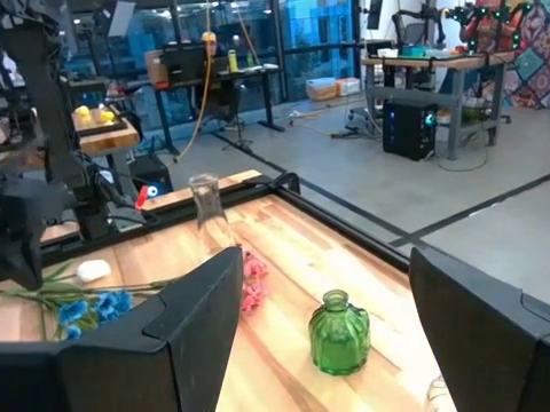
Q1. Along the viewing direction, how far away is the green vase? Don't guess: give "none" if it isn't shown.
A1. 369mm

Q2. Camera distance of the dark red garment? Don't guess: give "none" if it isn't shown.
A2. none

